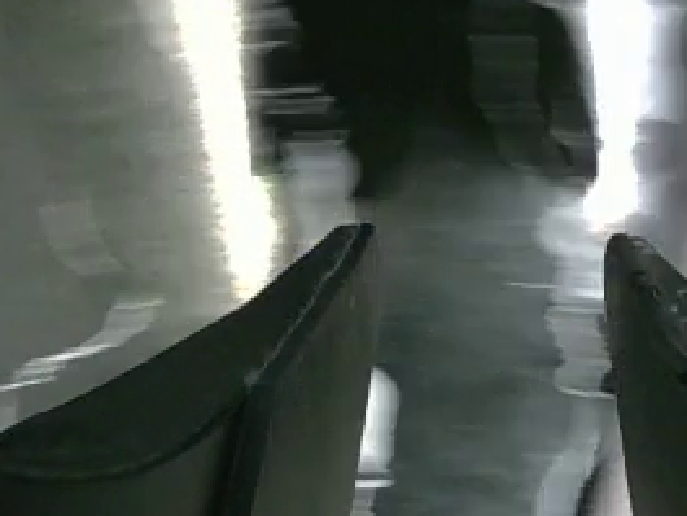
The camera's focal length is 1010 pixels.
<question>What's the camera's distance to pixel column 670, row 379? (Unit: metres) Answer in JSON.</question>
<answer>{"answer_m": 0.088}</answer>
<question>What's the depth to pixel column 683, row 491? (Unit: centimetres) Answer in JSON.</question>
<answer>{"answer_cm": 8.2}</answer>
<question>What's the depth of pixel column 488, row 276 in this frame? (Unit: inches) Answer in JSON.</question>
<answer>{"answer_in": 6.6}</answer>
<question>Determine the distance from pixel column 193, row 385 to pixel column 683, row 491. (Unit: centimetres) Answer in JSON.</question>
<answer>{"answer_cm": 4.2}</answer>
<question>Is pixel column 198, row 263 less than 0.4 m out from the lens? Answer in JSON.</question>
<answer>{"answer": true}</answer>
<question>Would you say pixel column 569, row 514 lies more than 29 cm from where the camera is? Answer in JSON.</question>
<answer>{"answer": false}</answer>
